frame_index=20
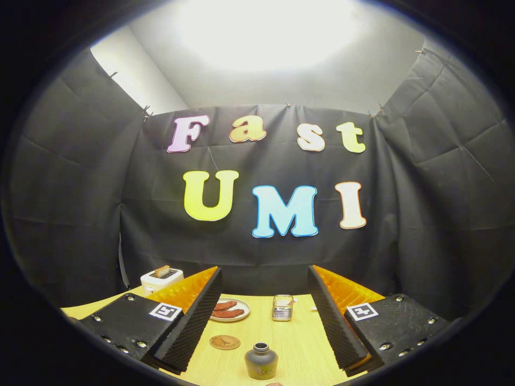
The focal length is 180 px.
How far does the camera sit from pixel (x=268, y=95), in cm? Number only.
224.4
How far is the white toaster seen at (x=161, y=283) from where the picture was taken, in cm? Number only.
49.3
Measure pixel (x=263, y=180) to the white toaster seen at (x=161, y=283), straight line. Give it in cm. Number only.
72.2
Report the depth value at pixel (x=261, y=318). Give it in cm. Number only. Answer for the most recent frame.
47.1
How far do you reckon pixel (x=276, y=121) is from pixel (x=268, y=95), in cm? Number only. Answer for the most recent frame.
165.3
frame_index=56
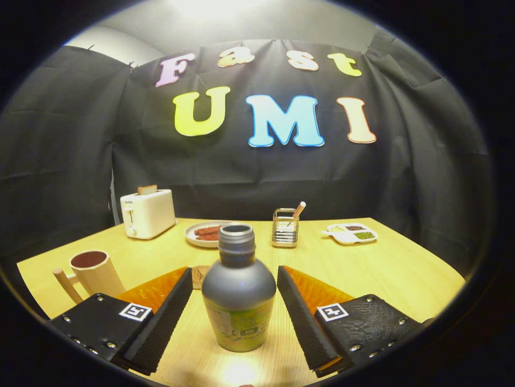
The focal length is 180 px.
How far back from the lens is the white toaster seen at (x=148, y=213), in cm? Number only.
50.3
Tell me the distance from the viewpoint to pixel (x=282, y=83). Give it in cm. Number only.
68.1
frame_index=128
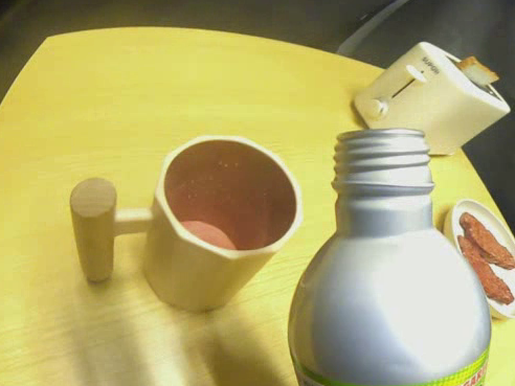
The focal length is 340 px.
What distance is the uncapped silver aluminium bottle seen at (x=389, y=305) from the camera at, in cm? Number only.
6.9
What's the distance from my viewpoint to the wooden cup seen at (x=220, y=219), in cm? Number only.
29.0
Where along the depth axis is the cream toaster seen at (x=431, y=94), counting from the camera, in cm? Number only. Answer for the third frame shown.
40.1
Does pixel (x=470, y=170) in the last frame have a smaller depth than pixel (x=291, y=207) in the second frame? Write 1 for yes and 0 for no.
1
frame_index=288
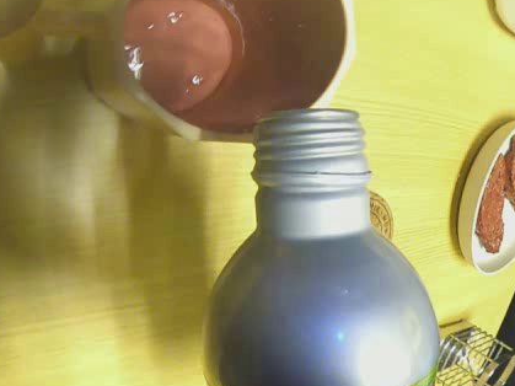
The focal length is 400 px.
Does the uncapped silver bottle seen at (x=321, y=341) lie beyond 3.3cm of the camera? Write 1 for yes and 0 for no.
1
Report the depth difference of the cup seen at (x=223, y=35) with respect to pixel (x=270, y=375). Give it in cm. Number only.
15.3
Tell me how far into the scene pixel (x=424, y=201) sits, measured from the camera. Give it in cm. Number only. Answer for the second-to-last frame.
8.1
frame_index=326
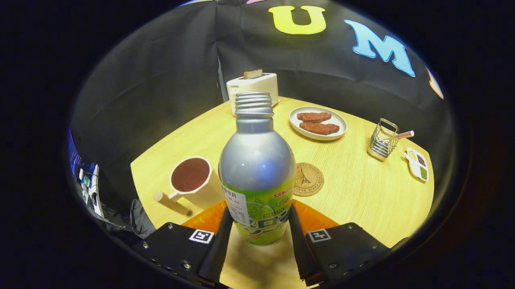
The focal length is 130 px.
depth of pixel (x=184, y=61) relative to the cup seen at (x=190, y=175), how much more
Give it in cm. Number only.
34.8
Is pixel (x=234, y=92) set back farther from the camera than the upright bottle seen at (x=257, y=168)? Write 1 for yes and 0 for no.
1
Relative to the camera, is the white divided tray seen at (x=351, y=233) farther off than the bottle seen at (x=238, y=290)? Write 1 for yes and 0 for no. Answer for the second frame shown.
1
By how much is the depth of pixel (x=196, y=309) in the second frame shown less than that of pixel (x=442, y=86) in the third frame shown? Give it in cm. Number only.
18.6
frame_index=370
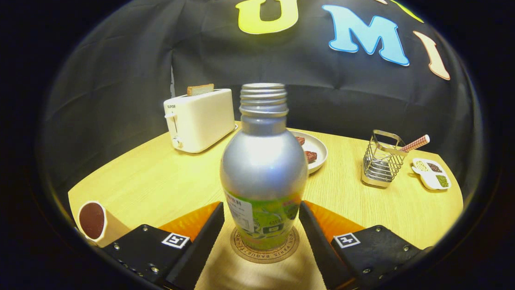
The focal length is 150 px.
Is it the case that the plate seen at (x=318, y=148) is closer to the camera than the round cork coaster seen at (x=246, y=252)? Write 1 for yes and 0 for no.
0
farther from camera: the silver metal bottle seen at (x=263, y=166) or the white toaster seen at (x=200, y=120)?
white toaster
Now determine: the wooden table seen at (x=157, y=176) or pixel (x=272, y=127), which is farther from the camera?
wooden table seen at (x=157, y=176)
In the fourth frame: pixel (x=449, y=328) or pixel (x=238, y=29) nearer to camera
pixel (x=238, y=29)
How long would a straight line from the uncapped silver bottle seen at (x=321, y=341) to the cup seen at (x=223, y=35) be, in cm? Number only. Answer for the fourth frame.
21.3
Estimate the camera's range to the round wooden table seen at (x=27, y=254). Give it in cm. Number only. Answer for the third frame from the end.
21.1
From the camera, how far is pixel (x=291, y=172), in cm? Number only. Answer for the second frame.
70.4
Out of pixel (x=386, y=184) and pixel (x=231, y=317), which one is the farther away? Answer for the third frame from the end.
pixel (x=386, y=184)
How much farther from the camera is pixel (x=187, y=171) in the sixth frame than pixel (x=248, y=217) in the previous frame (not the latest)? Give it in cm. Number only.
23.3
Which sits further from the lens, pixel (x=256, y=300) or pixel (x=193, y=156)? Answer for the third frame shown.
pixel (x=256, y=300)
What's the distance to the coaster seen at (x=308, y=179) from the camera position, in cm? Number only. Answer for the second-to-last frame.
25.6
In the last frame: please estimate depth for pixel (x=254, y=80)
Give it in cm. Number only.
56.1
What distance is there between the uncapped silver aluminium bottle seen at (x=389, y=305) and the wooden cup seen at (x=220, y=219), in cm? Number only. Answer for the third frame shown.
22.9
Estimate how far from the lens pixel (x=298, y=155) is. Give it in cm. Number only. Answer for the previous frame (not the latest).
32.0
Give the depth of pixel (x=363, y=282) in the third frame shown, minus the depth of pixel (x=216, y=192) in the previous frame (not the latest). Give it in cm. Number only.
-11.9
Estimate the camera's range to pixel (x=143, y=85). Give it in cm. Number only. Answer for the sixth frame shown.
63.8
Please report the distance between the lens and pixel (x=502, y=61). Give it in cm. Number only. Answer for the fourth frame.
36.3
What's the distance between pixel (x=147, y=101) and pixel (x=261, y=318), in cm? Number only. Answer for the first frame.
262.1
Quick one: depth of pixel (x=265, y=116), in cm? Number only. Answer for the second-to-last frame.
8.4
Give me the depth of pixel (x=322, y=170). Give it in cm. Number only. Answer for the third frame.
41.0
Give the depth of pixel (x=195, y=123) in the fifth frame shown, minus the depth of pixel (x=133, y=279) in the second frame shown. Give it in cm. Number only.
32.4
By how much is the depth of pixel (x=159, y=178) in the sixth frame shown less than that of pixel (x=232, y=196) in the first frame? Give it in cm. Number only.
59.0
